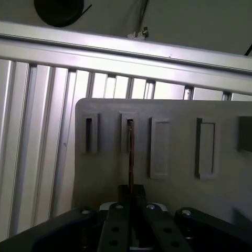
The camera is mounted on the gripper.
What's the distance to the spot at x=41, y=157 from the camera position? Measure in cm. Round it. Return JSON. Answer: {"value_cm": 21}
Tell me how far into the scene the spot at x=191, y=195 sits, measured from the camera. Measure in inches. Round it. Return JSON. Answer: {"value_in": 8}
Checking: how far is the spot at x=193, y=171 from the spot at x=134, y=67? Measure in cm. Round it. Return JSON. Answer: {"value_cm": 12}
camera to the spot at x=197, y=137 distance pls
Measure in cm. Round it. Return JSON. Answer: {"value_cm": 20}
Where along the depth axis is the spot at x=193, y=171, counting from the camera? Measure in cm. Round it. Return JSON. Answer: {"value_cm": 21}
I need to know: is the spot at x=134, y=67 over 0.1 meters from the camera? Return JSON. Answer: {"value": true}
